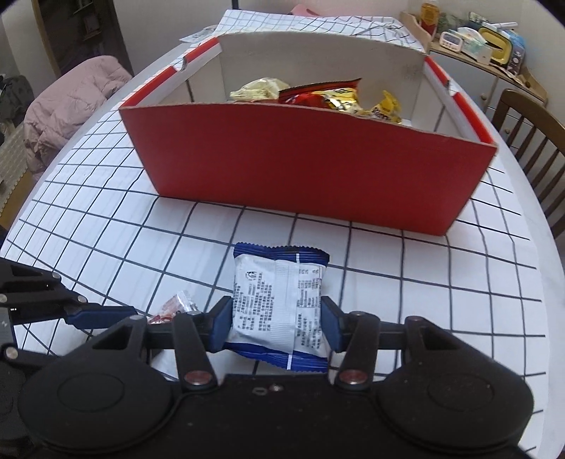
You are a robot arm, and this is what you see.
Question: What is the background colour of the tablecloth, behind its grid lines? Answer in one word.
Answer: White

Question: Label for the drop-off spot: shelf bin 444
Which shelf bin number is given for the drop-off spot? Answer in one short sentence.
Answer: The drop-off spot is shelf bin 444.

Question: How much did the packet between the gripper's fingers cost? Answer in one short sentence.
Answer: I can't tell its price from the photo.

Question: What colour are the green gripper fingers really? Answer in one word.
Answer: Black

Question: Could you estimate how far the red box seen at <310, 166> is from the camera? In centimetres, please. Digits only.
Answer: 17.4

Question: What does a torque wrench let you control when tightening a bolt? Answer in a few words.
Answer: How much turning force is applied

